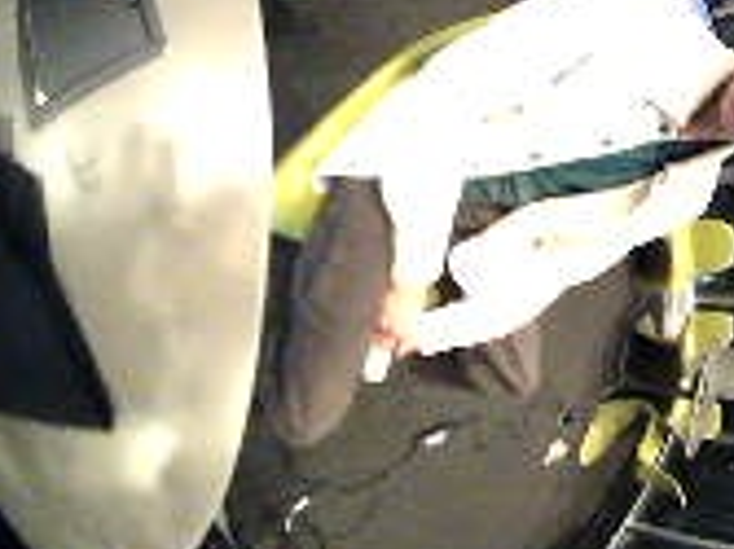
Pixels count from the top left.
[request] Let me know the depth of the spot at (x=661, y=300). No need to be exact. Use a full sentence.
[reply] The z-distance from the camera to the spot at (x=661, y=300) is 2.4 meters.
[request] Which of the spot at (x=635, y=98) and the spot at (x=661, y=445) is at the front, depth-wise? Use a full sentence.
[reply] Comparing the spot at (x=635, y=98) and the spot at (x=661, y=445), the smaller distance from the camera belongs to the spot at (x=635, y=98).
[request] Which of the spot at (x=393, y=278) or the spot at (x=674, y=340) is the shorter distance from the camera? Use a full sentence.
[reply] Weighing the spot at (x=393, y=278) against the spot at (x=674, y=340) for camera distance, the nearer is the spot at (x=393, y=278).
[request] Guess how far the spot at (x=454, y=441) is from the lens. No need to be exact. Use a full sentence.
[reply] The camera is separated from the spot at (x=454, y=441) by 1.4 meters.
